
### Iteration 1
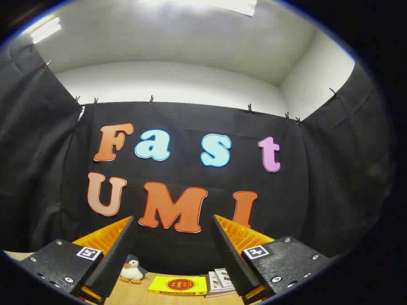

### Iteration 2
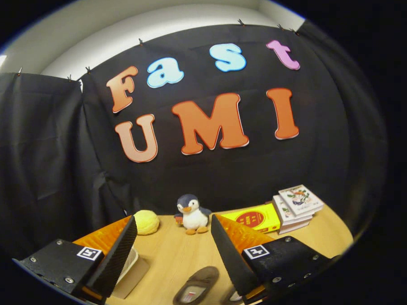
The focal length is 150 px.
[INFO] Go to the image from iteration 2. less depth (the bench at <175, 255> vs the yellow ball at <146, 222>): bench
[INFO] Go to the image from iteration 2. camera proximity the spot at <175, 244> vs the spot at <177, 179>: spot at <175, 244>
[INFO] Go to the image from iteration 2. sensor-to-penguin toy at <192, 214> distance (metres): 0.64
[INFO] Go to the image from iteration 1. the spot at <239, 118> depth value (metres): 1.07
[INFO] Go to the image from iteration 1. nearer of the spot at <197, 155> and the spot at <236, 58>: spot at <197, 155>
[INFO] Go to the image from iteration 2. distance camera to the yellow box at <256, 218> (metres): 0.58
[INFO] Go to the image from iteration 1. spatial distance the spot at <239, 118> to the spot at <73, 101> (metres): 1.53
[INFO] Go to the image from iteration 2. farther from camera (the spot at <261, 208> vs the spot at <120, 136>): spot at <120, 136>
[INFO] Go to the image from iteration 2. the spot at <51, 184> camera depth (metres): 0.50
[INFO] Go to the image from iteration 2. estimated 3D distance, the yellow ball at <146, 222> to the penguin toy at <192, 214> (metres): 0.24
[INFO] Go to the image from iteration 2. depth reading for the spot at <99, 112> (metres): 0.90
